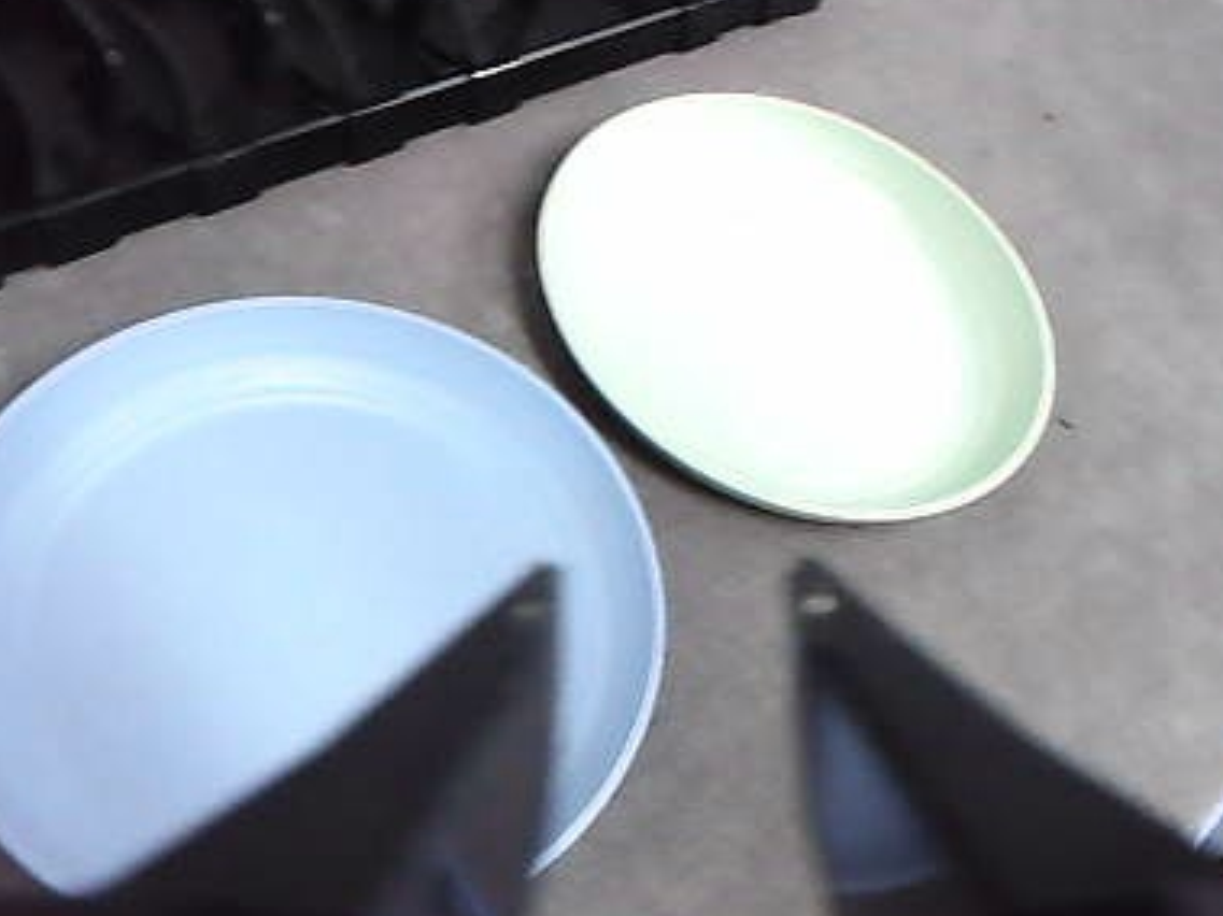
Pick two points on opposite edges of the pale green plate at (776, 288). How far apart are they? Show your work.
Actual size ≈ 19.9 cm
Opposite edges: (579, 145), (1012, 470)
Size in the image = √((1012 - 579)² + (470 - 145)²) = 541 px
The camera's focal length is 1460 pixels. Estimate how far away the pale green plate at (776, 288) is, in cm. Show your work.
Depth = focal length × actual size / size in the image = 1460 × 19.9 / 541 = 53.7 cm
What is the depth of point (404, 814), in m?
0.087
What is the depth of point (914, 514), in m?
0.500
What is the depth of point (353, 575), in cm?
43.2
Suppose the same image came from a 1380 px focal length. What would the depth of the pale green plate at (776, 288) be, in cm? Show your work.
Depth = focal length × actual size / size in the image = 1380 × 19.9 / 541 = 50.8 cm
